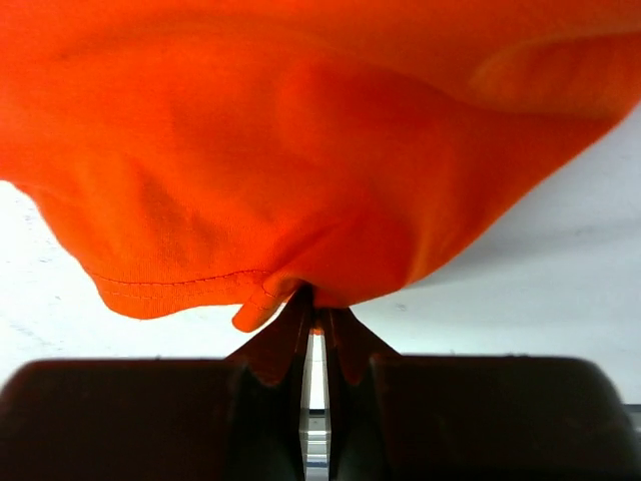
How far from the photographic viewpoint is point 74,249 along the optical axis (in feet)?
0.444

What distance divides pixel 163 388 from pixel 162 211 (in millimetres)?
98

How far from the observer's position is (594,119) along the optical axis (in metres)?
0.087

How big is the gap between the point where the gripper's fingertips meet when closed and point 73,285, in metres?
0.099

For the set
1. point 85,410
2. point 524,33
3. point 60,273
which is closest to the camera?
point 85,410

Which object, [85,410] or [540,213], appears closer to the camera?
[85,410]

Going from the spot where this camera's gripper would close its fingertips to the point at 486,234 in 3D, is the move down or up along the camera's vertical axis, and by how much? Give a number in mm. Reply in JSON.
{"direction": "up", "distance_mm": 20}

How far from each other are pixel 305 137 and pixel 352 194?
0.021 meters

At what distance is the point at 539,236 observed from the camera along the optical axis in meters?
0.114

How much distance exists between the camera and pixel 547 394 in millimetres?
31

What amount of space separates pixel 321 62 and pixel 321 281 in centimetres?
6.5

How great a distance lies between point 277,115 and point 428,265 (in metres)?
0.064

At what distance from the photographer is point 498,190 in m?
0.102

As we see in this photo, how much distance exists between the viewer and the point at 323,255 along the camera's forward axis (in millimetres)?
123

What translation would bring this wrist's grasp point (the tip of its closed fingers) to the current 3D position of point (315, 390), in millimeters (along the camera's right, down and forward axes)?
(2, 61, 59)

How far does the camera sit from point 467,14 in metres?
0.076

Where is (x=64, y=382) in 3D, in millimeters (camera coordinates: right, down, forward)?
(-21, 12, 32)

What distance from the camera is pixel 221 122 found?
10.0 cm

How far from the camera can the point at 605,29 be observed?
0.075 meters

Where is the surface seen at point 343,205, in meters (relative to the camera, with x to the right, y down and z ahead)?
(0.007, -0.009, 0.113)

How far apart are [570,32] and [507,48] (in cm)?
1.1

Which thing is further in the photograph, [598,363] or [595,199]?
[598,363]

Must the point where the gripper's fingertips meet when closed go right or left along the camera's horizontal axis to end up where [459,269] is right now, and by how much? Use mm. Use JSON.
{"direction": "right", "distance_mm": 48}

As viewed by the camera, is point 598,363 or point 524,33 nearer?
point 524,33

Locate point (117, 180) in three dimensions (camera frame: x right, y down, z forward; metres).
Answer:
(-0.059, -0.017, 0.115)

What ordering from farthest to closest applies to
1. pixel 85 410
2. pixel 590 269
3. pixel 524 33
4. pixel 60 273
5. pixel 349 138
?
pixel 60 273 → pixel 590 269 → pixel 349 138 → pixel 524 33 → pixel 85 410

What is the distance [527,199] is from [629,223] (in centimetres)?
3.0
